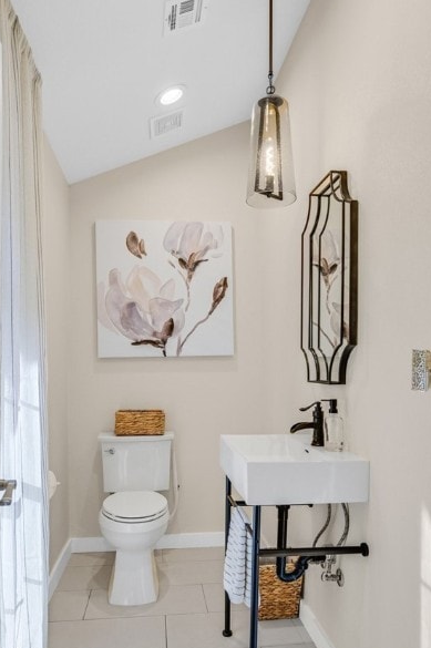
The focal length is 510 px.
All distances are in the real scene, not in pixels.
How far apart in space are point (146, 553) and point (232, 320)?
5.01 feet

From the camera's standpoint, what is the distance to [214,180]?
343 cm

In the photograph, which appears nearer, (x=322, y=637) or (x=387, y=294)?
(x=387, y=294)

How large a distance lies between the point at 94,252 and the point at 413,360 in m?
2.42

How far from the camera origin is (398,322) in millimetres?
1570

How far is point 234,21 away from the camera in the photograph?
2.36 m

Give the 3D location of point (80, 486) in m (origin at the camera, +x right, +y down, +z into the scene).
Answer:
(-0.87, 1.05, 3.21)

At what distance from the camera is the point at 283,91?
2.93 metres

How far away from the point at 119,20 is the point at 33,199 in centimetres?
78

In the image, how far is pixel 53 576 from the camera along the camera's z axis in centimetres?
266

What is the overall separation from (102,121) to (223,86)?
681 mm

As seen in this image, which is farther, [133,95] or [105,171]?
[105,171]

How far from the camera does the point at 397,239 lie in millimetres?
1599

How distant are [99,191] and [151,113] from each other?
28.4 inches

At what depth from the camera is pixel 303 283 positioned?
2.46 m

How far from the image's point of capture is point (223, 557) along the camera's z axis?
3.13m

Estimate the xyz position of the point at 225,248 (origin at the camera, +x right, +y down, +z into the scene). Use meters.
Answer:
(0.07, -0.49, 3.40)

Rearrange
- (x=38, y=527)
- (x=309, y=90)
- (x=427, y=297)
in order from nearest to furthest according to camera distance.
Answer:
1. (x=427, y=297)
2. (x=38, y=527)
3. (x=309, y=90)

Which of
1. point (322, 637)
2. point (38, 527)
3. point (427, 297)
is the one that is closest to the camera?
point (427, 297)

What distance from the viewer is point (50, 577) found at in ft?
8.49

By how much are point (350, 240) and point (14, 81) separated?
4.12 ft

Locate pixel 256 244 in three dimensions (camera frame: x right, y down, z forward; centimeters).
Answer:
(27, -53, 345)
